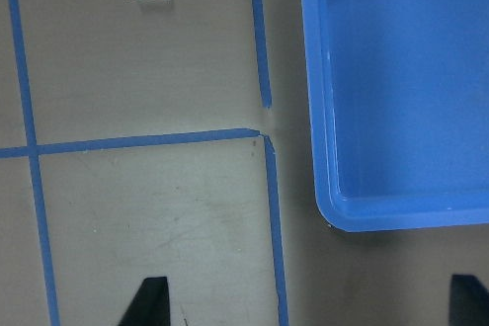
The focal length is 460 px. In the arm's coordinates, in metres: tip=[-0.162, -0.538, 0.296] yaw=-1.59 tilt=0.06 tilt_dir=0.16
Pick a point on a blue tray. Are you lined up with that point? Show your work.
Blue tray: pixel (448, 42)
Where the gripper would land: (294, 158)
Error right in the picture ≈ 0.151 m
Error up in the picture ≈ 0.112 m
Picture right, in the arm's axes = (cos(yaw), sin(yaw)) = (cos(-1.59), sin(-1.59)) = (-0.019, -1.000)
Picture up, in the arm's axes = (-sin(yaw), cos(yaw)) = (1.000, -0.019)
Move = error right × picture right + error up × picture up = 0.151 × (-0.019, -1.000) + 0.112 × (1.000, -0.019) = (0.109, -0.153) m
Goal = tip + move = (-0.162, -0.538) + (0.109, -0.153) = (-0.053, -0.691) m
Distance to move = √(0.109² + (-0.153)²) = 0.188 m
Lined up (within 0.02 m)? 0.188 ≥ 0.02, so no
